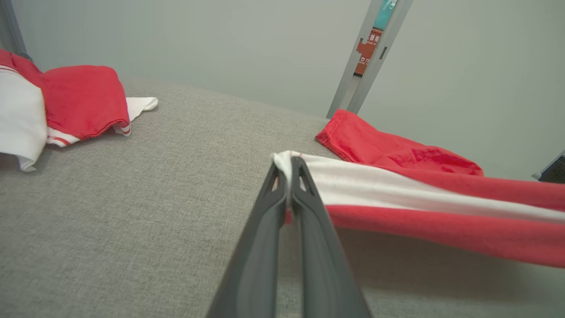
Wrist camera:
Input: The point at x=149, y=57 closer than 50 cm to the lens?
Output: No.
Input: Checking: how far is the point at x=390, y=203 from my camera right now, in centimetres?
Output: Estimated at 10.7 cm.
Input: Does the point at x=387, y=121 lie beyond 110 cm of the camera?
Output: No.
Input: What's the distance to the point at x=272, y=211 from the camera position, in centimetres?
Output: Depth: 7.2 cm.
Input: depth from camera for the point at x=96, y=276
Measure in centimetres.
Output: The camera is 13.0 cm from the point at x=96, y=276.
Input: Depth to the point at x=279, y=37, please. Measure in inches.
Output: Estimated at 23.2 in.
